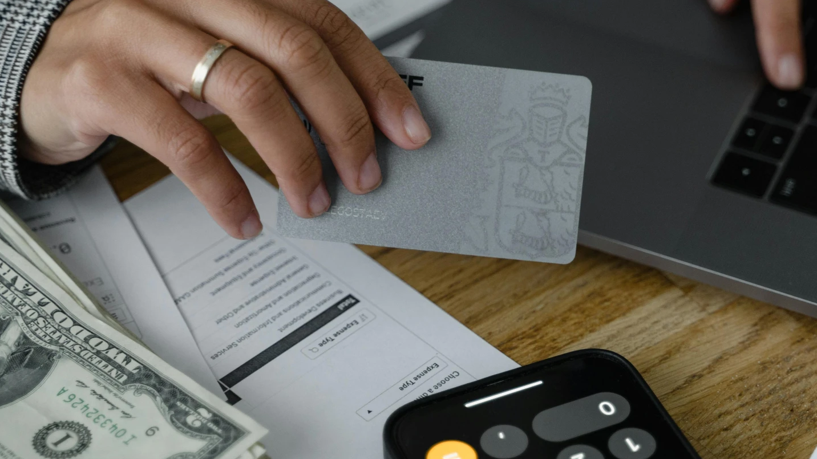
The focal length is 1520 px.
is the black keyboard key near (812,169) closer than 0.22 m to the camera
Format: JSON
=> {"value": false}
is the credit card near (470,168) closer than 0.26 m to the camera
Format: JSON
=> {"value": false}
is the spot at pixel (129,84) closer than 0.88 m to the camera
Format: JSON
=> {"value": true}
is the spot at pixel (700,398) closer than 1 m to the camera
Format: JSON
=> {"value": true}
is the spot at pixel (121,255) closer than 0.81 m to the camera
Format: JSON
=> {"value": true}
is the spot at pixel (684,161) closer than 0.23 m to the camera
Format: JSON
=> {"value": false}
